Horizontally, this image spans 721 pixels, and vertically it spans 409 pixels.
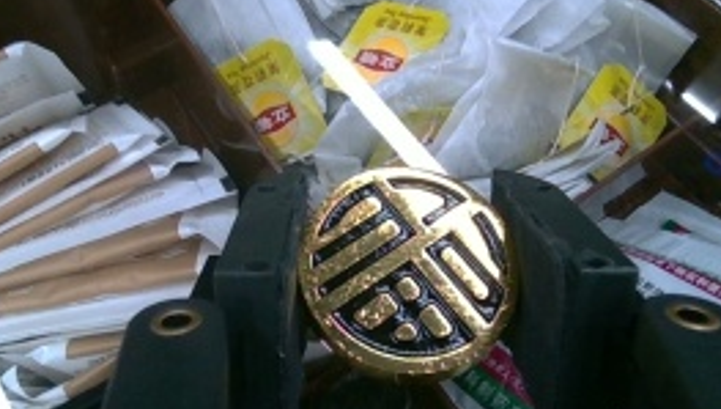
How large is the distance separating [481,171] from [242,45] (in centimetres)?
7.4

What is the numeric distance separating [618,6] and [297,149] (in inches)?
3.93

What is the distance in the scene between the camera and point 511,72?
147 mm

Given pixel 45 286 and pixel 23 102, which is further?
pixel 23 102

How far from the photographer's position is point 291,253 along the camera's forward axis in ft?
0.269

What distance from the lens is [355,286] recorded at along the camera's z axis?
0.085m

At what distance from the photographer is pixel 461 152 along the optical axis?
146 millimetres

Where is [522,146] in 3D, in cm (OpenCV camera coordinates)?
(4.1, -1.5, 15.1)

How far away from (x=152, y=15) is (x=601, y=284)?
0.477 feet

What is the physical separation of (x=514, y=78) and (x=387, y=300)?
8.5cm

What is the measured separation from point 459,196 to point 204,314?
1.67 inches

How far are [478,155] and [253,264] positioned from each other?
0.087 m

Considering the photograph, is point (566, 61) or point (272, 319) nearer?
point (272, 319)

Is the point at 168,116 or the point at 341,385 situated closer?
the point at 341,385

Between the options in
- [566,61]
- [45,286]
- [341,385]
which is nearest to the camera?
[341,385]

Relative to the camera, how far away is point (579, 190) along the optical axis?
13.4 cm

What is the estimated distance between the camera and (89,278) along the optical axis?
127mm

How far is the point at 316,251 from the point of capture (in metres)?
0.088

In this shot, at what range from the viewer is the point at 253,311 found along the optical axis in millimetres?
71

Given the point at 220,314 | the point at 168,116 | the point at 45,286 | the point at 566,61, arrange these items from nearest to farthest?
the point at 220,314
the point at 45,286
the point at 566,61
the point at 168,116

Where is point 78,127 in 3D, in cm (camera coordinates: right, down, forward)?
(-7.0, -1.9, 14.6)

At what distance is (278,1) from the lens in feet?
0.536

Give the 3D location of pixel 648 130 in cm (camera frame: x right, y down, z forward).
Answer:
(8.4, -2.2, 17.4)
